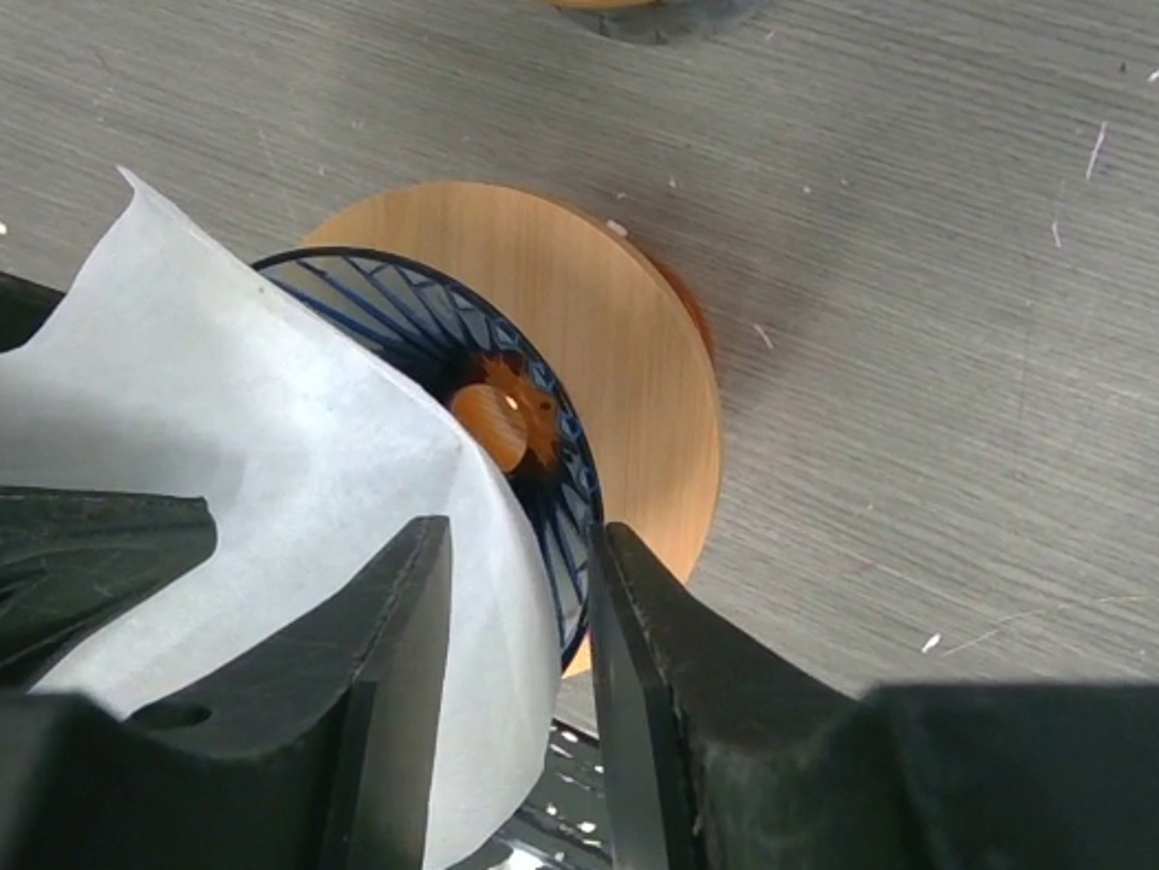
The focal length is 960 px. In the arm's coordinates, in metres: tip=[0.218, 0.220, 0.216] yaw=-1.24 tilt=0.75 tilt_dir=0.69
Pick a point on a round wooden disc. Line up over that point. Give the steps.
Round wooden disc: at (593, 302)
Where the gripper would land: (521, 531)
Offset right in the image ≈ -0.003 m
Offset up in the image ≈ 0.033 m
Image right, in the arm's axes = (cos(yaw), sin(yaw)) = (cos(-1.24), sin(-1.24)) = (0.325, -0.946)
Image up, in the arm's axes = (-sin(yaw), cos(yaw)) = (0.946, 0.325)
Move = offset right * image right + offset up * image up = -0.003 * (0.325, -0.946) + 0.033 * (0.946, 0.325) = (0.030, 0.014) m
New position = tip + move = (0.218, 0.220) + (0.030, 0.014) = (0.248, 0.234) m
Length of the move = sqrt(0.030^2 + 0.014^2) = 0.033 m
Lined up before moving (within 0.02 m)? 0.033 >= 0.02, so no
